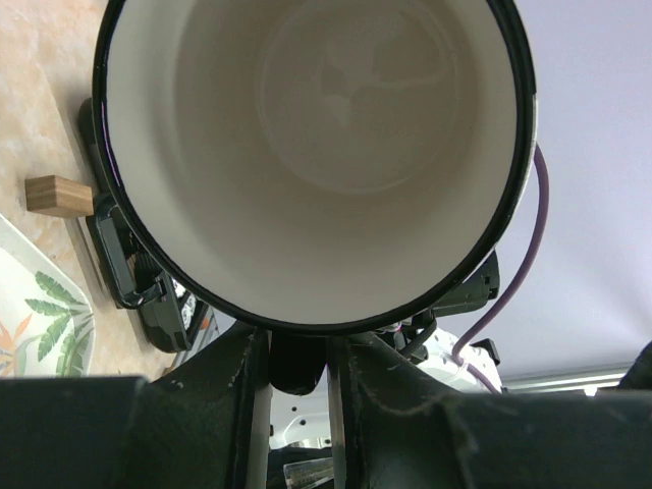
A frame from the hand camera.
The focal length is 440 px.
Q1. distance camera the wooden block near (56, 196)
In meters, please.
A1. The wooden block near (56, 196) sits about 0.395 m away.

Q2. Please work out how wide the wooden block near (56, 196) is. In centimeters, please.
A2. The wooden block near (56, 196): about 3.8 cm.

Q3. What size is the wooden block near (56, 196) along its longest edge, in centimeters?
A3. Maybe 6.0 cm.

